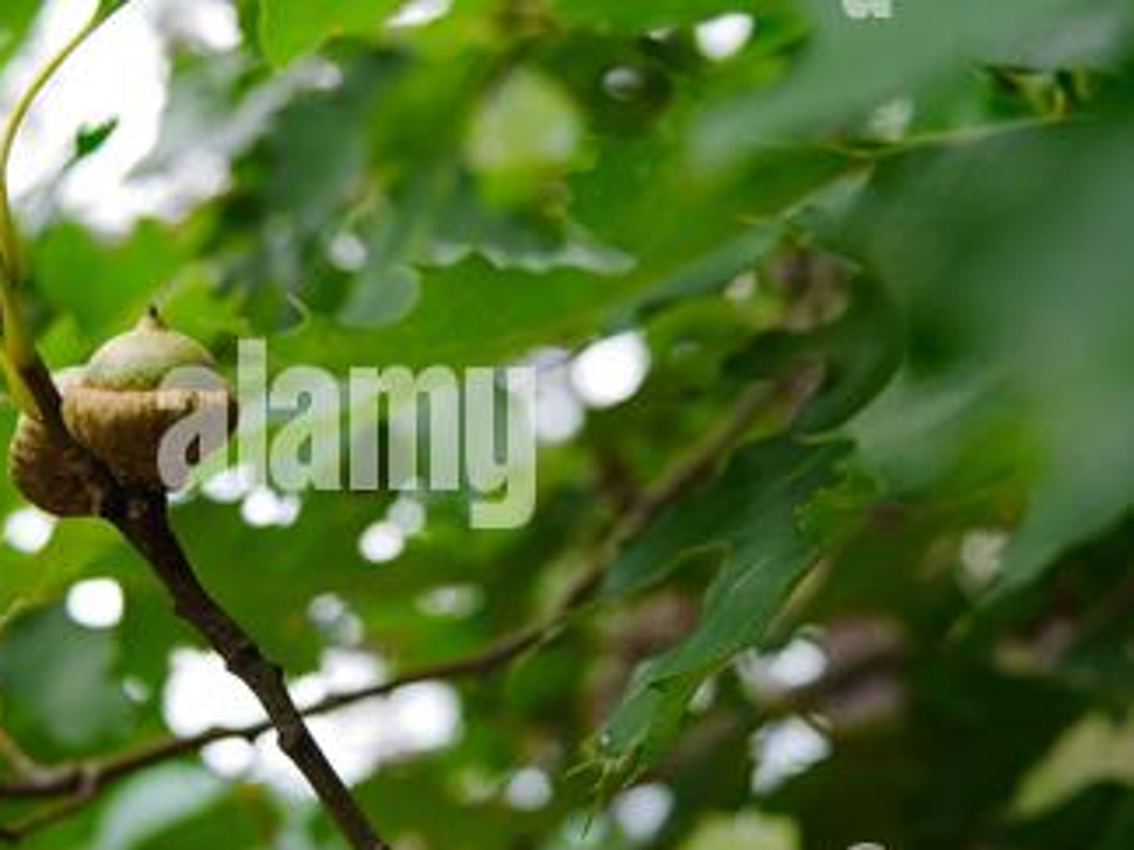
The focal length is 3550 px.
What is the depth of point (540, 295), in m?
0.469
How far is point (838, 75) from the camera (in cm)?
28.9
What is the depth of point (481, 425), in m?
0.501
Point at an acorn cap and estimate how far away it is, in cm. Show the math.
Position in the image: (50, 463)
Edges: (54, 376), (57, 515)
Apparent size = √((57 − 54)² + (515 − 376)²) = 139 px
True size ≈ 1.6 cm
Distance = focal length × true size / apparent size = 3550 × 1.6 / 139 = 40.9 cm
